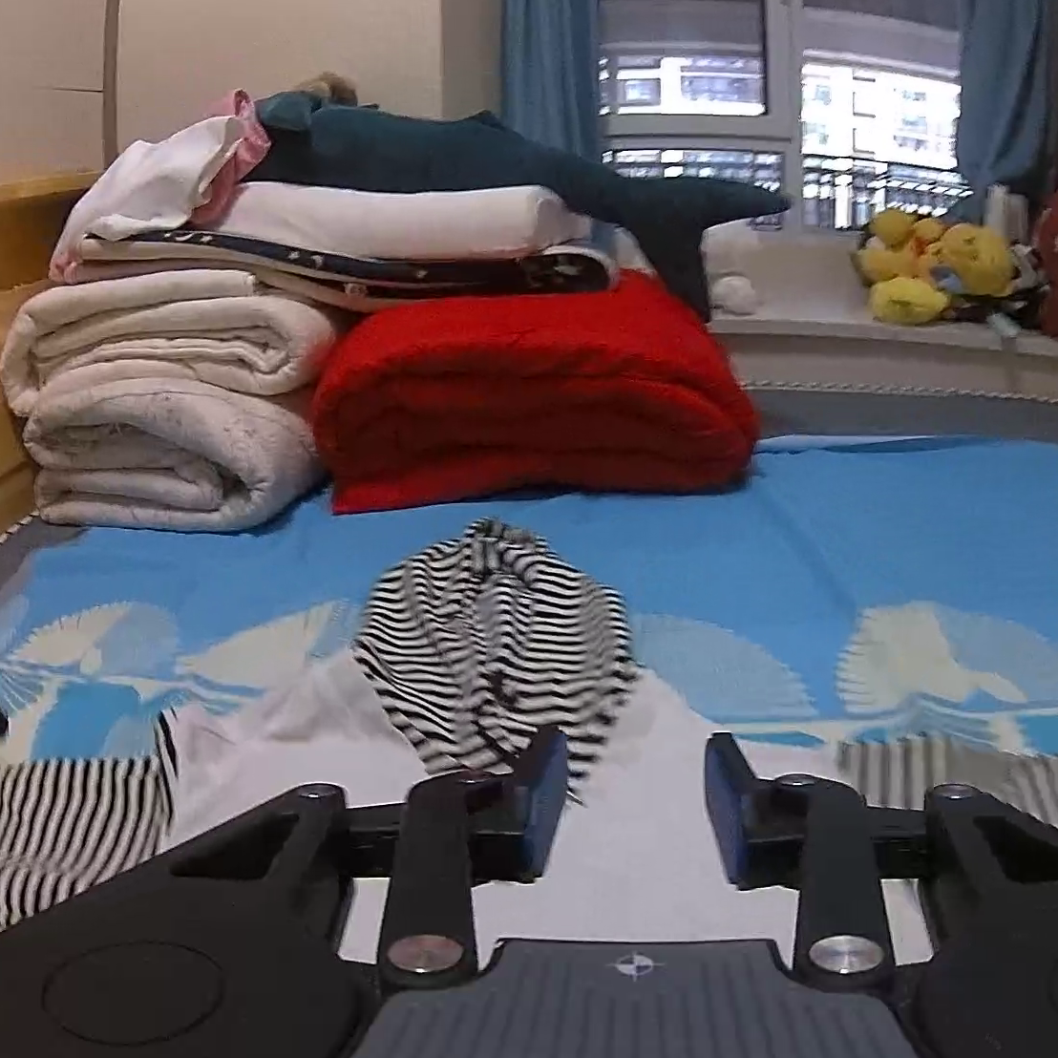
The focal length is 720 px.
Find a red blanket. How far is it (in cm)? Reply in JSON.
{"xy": [460, 397], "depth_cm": 83.1}
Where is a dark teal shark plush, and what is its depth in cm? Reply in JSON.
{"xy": [322, 143], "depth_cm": 85.9}
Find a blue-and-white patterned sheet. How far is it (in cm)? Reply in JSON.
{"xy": [1012, 596], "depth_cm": 68.0}
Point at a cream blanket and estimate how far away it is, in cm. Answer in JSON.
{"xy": [222, 328], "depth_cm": 82.9}
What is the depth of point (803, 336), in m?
1.307
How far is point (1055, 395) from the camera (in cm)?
133.0
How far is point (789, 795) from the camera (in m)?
0.095
